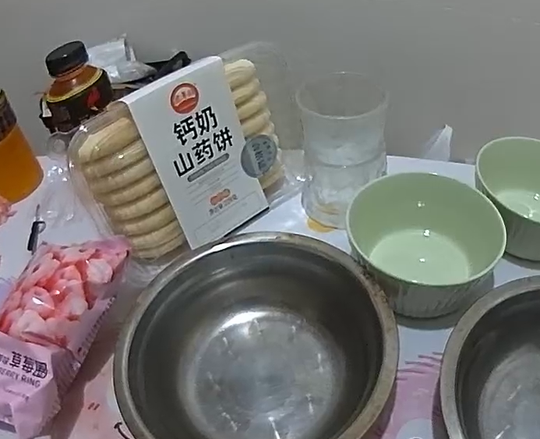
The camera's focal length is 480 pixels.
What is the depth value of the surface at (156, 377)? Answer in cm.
35.7 cm
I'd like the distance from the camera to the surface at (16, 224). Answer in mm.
555 mm
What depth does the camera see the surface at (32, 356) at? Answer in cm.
34.7 cm
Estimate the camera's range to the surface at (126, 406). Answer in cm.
31.5 cm
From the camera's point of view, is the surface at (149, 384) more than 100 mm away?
yes
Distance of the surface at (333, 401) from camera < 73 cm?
yes
